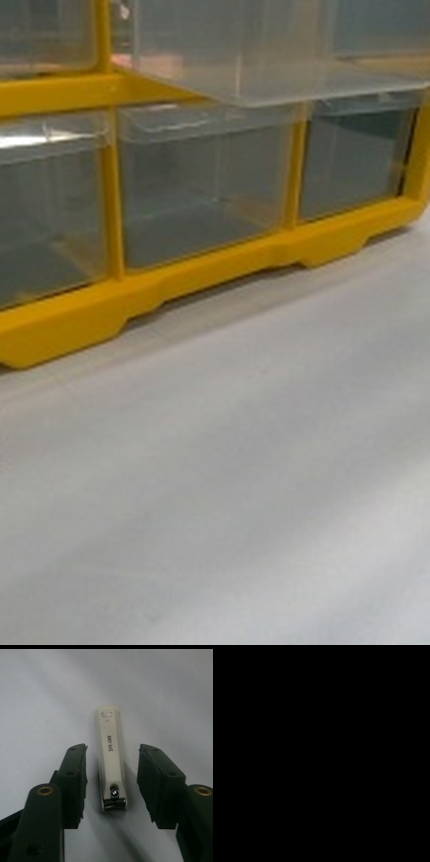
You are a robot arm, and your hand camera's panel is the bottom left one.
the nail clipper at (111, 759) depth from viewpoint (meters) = 0.11
